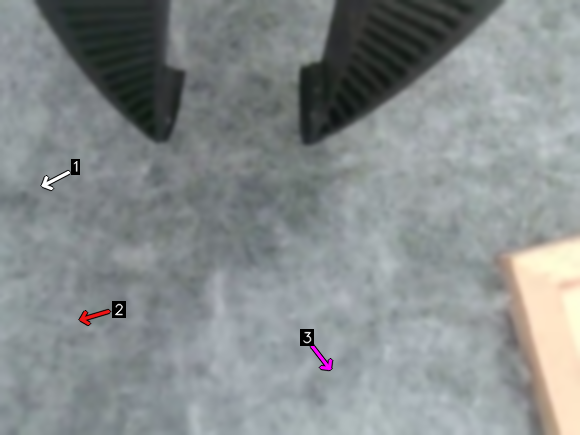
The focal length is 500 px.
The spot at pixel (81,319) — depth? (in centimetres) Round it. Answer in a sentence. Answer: The distance between the camera and the spot at pixel (81,319) comes out to 13 cm.
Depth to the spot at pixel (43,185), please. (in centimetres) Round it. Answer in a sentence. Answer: The spot at pixel (43,185) lies at roughly 14 cm from the camera.
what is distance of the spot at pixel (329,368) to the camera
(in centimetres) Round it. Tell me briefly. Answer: The spot at pixel (329,368) sits 13 cm from the camera.
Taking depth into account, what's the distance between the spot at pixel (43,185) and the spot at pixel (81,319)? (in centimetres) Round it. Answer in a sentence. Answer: The actual distance between the spot at pixel (43,185) and the spot at pixel (81,319) is close to 4 cm.
